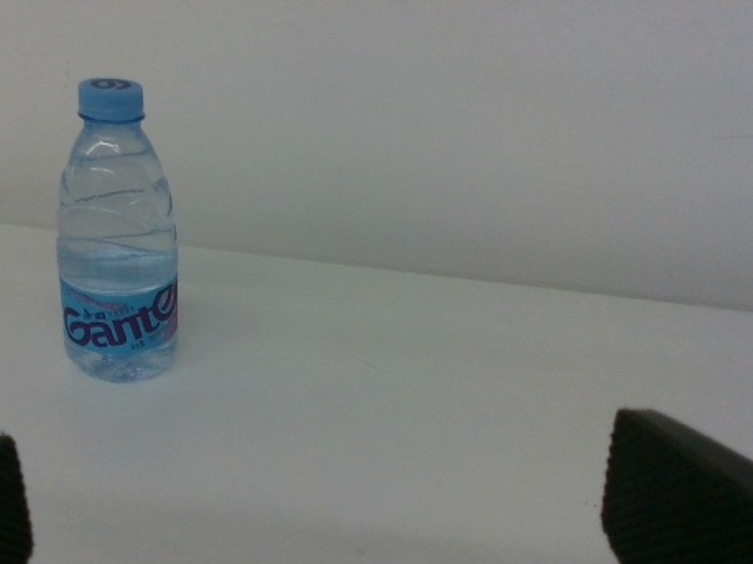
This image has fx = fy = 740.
In gripper-forward terms, how far away is the bottle @ (115, 199) from the tips? Report lengths in mm.
272 millimeters
Where's the bottle @ (115, 199) relative to the claw, left or right?
left
